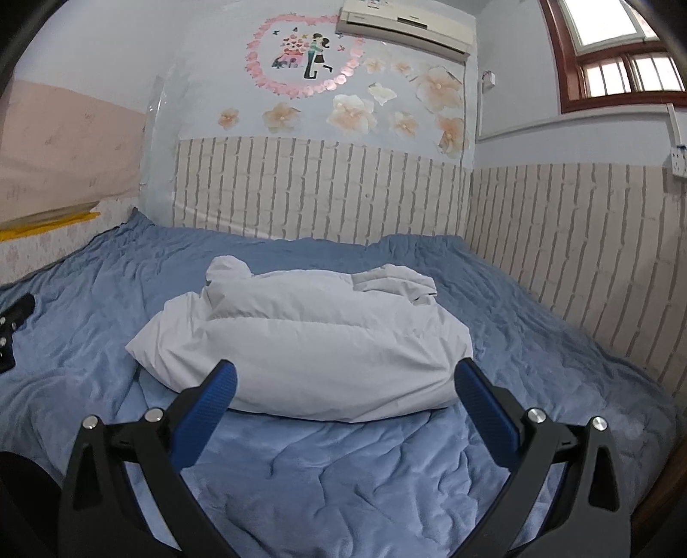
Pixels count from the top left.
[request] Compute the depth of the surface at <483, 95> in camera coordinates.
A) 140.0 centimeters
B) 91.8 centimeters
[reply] A) 140.0 centimeters
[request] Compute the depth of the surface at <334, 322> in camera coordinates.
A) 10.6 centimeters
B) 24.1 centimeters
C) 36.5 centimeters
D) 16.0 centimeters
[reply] C) 36.5 centimeters
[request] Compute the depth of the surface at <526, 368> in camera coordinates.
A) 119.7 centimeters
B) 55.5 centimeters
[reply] B) 55.5 centimeters
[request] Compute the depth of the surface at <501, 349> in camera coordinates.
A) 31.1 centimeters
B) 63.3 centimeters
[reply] B) 63.3 centimeters
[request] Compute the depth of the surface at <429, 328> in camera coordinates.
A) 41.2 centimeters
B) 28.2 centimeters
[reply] A) 41.2 centimeters
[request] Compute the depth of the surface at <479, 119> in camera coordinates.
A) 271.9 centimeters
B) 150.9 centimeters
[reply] B) 150.9 centimeters
